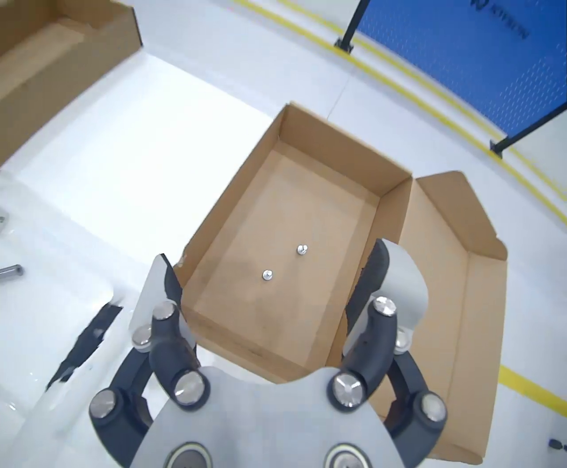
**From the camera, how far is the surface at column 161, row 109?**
Roughly 0.329 m from the viewpoint.

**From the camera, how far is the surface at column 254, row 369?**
Roughly 0.201 m from the viewpoint.

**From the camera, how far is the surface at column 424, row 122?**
Roughly 1.395 m from the viewpoint.

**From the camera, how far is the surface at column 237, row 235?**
Roughly 0.290 m from the viewpoint.

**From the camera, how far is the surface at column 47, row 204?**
Roughly 0.253 m from the viewpoint.

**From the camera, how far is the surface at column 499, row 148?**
Roughly 1.461 m from the viewpoint.

